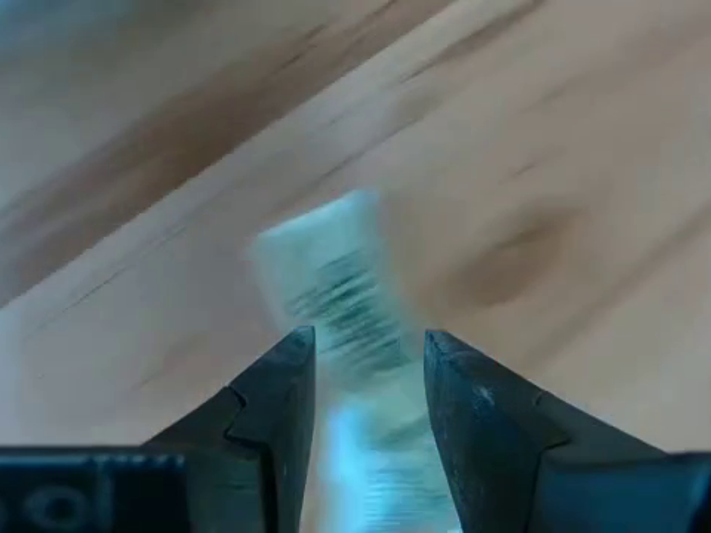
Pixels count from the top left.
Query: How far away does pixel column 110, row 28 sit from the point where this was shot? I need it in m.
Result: 0.100
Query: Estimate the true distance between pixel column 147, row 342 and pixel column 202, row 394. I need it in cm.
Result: 1.9
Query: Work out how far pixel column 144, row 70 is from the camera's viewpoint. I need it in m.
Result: 0.104
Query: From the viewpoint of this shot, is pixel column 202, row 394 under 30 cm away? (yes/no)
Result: Yes.
